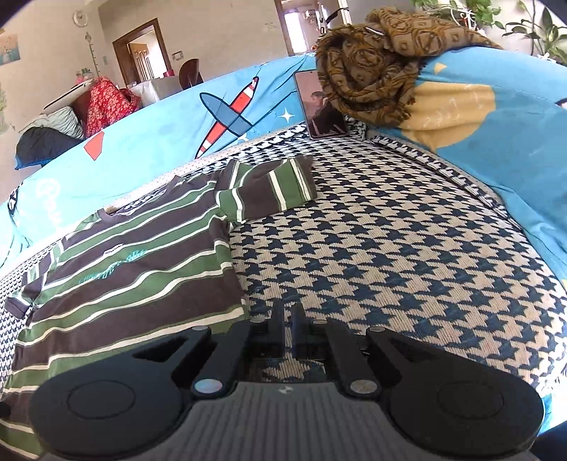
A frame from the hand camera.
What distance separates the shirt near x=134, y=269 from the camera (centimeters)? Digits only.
27.3
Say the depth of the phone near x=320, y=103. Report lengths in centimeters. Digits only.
46.4
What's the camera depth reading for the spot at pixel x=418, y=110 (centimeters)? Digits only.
29.1
